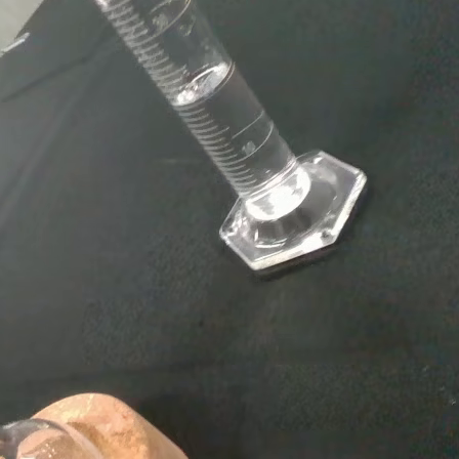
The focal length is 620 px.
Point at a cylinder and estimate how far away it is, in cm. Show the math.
Location: (149, 6)
Edge pixels: (169, 101), (230, 57)
Size in the image = √((230 − 169)² + (101 − 57)²) = 75 px
Real size ≈ 2.6 cm
Distance from the camera = focal length × real size ÷ size in the image = 620 × 2.6 ÷ 75 = 21.5 cm
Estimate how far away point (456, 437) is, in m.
0.160
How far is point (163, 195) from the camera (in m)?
0.328
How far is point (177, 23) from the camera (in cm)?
20.5
